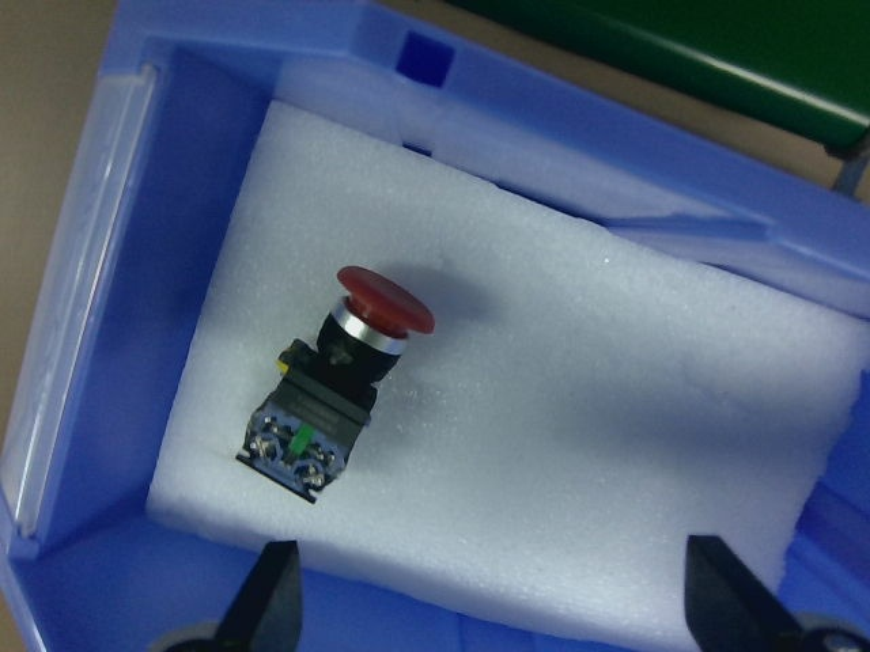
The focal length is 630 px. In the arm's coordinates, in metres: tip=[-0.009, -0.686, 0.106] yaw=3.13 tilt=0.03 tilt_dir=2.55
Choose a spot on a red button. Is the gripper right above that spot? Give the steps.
Red button: pixel (378, 302)
Spot straight below the gripper: (464, 441)
Offset right in the picture ≈ -0.030 m
Offset up in the picture ≈ 0.061 m
Picture right, in the arm's axes = (cos(yaw), sin(yaw)) = (cos(3.13), sin(3.13)) = (-1.000, 0.012)
Picture up, in the arm's axes = (-sin(yaw), cos(yaw)) = (-0.012, -1.000)
Move = offset right × picture right + offset up × picture up = -0.030 × (-1.000, 0.012) + 0.061 × (-0.012, -1.000) = (0.029, -0.061) m
Target = tip + move = (-0.009, -0.686) + (0.029, -0.061) = (0.020, -0.747) m
Distance to move = √(0.029² + (-0.061)²) = 0.068 m
Lined up (within 0.02 m)? 0.068 ≥ 0.02, so no
